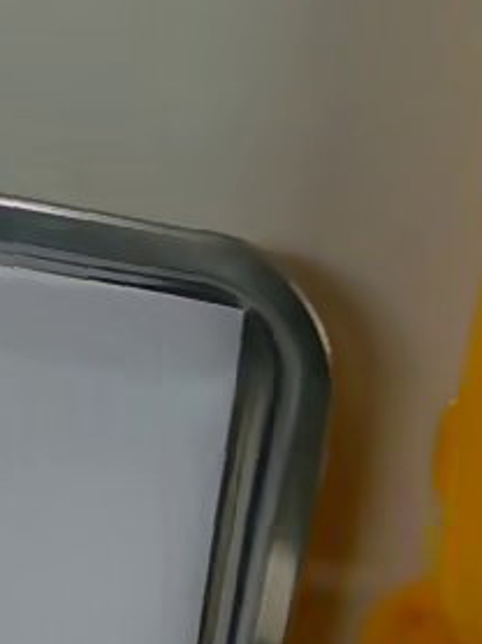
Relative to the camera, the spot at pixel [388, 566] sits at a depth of 0.27 m.
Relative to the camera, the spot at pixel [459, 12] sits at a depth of 0.24 m.
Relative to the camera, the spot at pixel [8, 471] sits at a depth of 0.27 m.
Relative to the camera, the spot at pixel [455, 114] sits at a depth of 0.24 m.
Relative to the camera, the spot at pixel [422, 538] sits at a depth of 0.26 m.
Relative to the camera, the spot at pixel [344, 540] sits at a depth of 0.27 m.
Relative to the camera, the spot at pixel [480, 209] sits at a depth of 0.25 m.
